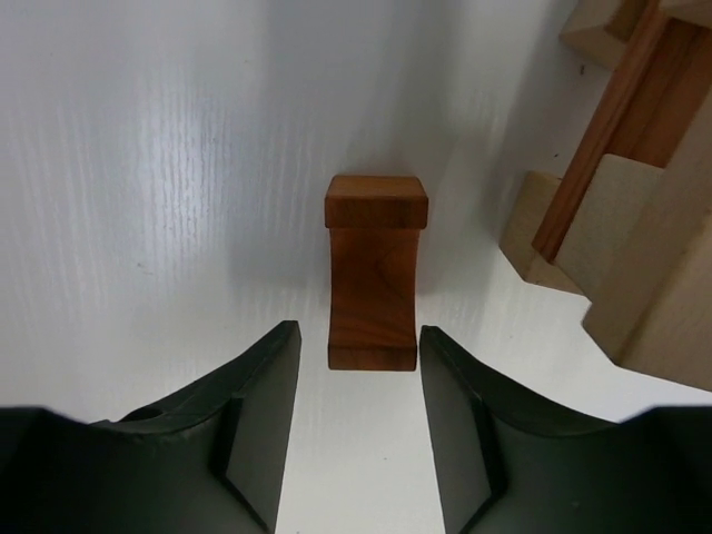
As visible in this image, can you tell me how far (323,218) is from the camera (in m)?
0.156

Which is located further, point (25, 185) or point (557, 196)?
point (25, 185)

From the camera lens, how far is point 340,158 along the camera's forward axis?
147 millimetres

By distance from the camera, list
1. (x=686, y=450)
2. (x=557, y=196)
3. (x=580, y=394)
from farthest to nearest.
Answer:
(x=580, y=394) → (x=557, y=196) → (x=686, y=450)

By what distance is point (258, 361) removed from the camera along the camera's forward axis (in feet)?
0.348

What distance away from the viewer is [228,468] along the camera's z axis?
73 mm

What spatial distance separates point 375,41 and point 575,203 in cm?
7.6

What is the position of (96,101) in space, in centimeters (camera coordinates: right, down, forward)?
(-8.7, -5.6, 14.1)

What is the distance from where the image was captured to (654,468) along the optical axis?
1.43 inches

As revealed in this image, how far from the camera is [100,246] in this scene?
16.2 cm

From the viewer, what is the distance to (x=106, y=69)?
5.40 inches

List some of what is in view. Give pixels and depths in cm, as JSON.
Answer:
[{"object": "reddish-brown block", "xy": [373, 273], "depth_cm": 15.1}, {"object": "desk", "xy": [167, 167], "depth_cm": 14.9}]

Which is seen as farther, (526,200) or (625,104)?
(526,200)

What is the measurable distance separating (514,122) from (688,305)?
0.298 ft

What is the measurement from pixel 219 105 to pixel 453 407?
116 millimetres

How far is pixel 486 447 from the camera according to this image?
2.82 inches

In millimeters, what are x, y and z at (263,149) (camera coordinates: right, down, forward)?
(-34, -41, 146)
